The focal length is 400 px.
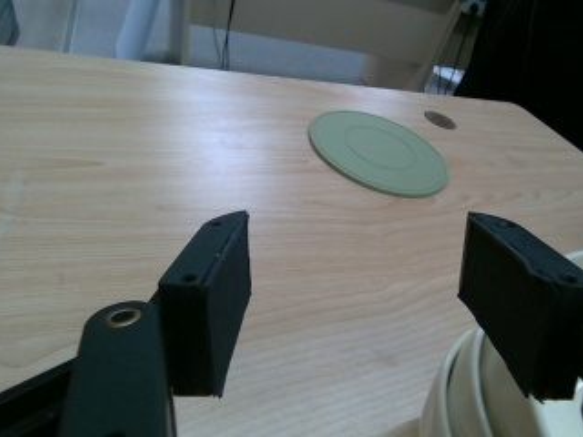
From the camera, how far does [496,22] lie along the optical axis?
120.4cm

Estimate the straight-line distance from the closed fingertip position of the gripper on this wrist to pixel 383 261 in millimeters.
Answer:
199

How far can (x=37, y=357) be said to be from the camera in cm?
19.9

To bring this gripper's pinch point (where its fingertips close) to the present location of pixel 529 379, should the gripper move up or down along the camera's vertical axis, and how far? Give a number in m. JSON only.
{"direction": "down", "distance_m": 0.023}

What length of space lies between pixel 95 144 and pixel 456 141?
415 millimetres

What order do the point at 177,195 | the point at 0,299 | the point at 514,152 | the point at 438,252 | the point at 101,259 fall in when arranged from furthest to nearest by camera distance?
the point at 514,152 → the point at 438,252 → the point at 177,195 → the point at 101,259 → the point at 0,299

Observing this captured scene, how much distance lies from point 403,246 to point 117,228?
213 millimetres

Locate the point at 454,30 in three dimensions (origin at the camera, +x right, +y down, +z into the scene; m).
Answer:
(0.741, -0.858, 1.736)

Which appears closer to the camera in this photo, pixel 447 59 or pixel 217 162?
pixel 217 162

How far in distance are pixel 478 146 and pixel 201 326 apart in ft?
1.72

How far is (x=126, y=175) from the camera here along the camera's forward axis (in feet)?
1.01

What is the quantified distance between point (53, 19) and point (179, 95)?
1.94 metres

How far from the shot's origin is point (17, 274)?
0.23 metres

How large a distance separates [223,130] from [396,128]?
0.703 feet

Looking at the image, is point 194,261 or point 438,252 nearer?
point 194,261

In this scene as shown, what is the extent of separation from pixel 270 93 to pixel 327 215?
0.21 metres

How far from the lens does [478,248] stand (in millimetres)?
91

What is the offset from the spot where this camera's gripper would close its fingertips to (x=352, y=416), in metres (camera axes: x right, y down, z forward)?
(0.014, 0.098, 0.097)

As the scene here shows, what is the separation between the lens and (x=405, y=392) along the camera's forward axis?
8.88 inches

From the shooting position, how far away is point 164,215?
0.939 ft

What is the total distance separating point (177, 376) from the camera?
7.5 cm

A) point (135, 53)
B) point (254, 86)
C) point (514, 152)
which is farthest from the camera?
point (135, 53)

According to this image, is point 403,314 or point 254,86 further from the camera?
point 254,86

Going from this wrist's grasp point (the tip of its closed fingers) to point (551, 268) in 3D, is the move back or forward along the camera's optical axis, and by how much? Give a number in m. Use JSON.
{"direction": "back", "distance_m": 0.042}

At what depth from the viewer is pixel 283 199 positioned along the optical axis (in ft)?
1.08

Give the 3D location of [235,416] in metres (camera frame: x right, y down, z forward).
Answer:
(-0.027, 0.098, 0.197)

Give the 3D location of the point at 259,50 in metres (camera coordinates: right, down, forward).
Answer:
(-0.164, -0.889, 2.101)
